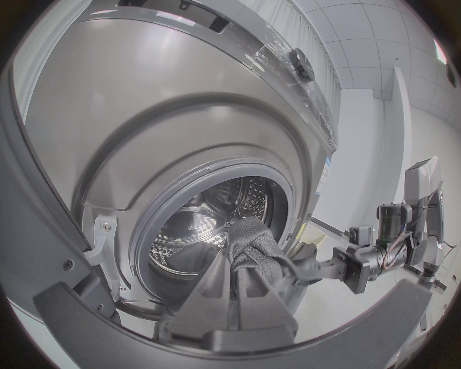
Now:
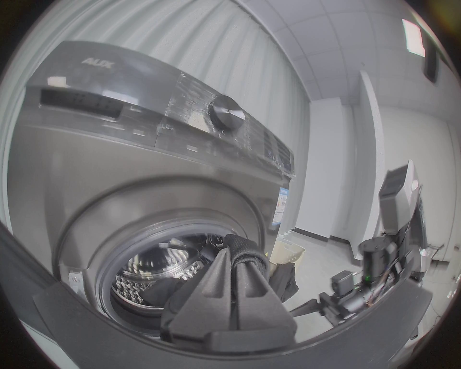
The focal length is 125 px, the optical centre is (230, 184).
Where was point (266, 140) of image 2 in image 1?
[323, 104]
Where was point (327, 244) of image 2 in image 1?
[340, 239]
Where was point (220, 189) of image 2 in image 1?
[290, 135]
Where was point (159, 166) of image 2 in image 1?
[252, 88]
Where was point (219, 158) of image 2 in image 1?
[295, 103]
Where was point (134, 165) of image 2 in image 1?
[231, 77]
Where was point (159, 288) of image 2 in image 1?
[188, 254]
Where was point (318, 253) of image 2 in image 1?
[332, 245]
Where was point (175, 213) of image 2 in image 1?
[252, 148]
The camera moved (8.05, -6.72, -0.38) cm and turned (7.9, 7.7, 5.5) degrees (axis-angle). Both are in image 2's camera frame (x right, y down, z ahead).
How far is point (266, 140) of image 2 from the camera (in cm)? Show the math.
Same point in image 1: (323, 104)
Lens distortion: too large to triangulate
Depth by eye ≈ 25.6 cm
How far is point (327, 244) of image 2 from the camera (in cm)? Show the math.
Same point in image 1: (340, 239)
Lens distortion: too large to triangulate
Depth by eye ≈ 170.3 cm
